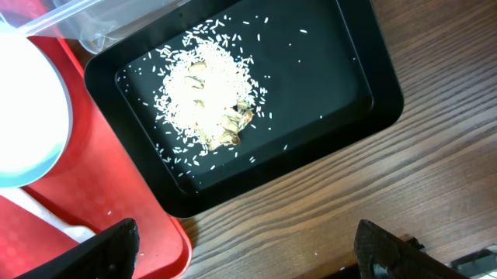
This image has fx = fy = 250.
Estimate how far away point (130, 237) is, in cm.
8.8
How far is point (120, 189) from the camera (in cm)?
30.4
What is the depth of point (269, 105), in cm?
27.8
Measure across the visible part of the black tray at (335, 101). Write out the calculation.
True span ≈ 27.0 cm
Edges: (121, 140), (377, 24)
Apparent span = √((377 − 121)² + (140 − 24)²) = 281 px
